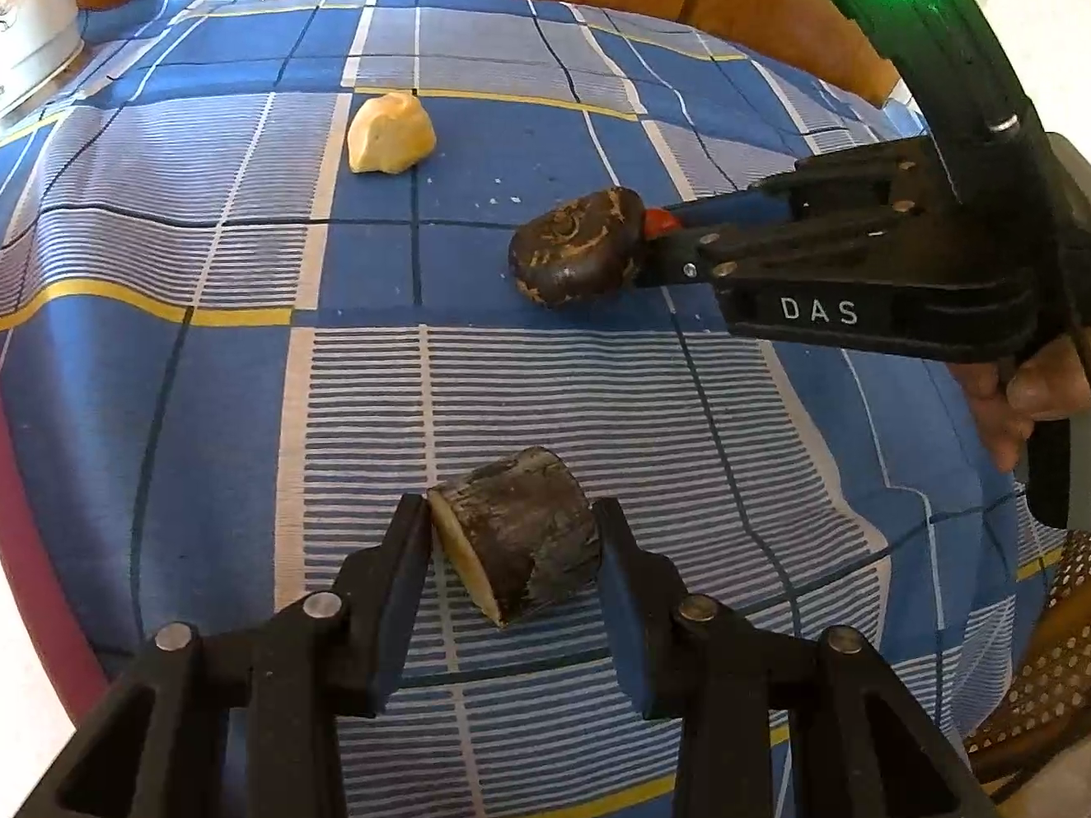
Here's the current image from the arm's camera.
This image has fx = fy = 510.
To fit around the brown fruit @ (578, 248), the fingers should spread 5 cm.
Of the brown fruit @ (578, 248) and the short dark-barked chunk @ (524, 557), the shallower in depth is the short dark-barked chunk.
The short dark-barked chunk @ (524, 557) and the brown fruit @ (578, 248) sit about 10 cm from each other.
